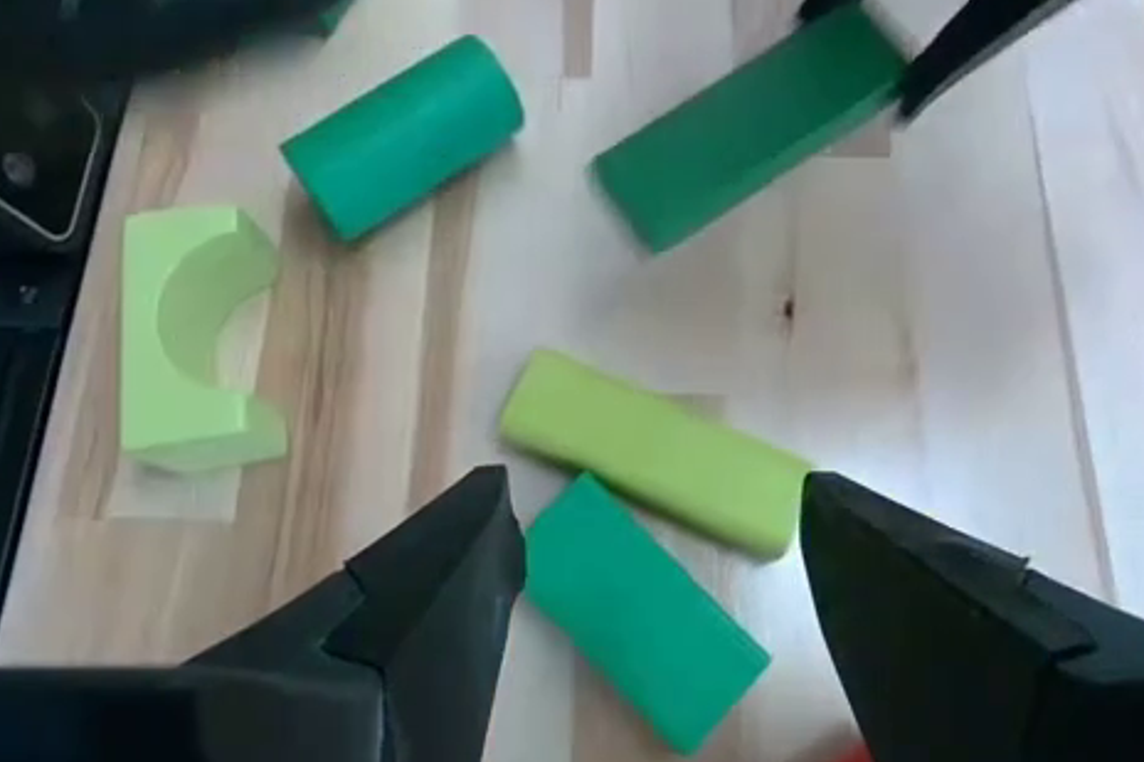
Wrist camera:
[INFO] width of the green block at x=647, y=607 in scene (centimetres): 3
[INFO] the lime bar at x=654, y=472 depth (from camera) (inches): 8
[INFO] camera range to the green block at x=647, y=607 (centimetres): 18
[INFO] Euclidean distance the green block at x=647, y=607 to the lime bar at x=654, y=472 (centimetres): 3
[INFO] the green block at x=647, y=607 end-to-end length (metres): 0.06
